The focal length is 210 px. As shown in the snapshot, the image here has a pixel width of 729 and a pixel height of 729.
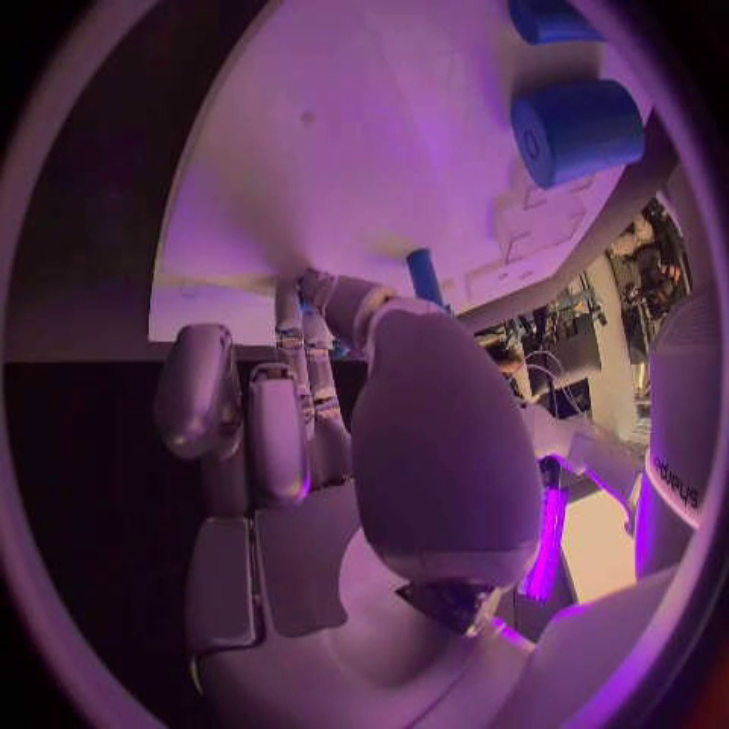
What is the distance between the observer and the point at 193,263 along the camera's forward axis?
88mm

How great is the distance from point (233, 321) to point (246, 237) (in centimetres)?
9.4

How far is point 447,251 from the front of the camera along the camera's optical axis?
0.483 ft

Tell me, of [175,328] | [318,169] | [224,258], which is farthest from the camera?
[175,328]

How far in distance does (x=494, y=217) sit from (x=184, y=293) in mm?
220

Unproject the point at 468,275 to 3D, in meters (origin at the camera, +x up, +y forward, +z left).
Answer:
(0.076, 0.196, -0.119)

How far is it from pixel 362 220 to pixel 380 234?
0.02 m

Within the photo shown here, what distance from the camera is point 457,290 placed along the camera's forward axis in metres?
0.23

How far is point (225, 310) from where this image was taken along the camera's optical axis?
0.14 m

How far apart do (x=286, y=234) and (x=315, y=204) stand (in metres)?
0.02

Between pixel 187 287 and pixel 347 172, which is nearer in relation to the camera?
pixel 347 172

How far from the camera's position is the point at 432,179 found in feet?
0.28

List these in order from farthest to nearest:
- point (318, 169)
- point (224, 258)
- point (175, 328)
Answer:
point (175, 328) > point (224, 258) > point (318, 169)

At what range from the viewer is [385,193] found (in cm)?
8.8

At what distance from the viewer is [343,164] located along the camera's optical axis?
70 mm

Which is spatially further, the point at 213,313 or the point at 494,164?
the point at 213,313

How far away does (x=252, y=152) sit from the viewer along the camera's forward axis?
5.4 cm

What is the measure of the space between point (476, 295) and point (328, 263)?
223 mm

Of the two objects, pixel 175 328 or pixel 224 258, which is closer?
pixel 224 258

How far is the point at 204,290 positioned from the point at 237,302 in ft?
0.10

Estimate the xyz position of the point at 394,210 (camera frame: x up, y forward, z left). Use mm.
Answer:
(67, 100, -20)

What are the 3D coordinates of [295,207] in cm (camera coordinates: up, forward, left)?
(5.9, 8.3, 3.0)

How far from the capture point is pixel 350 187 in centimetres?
8.1
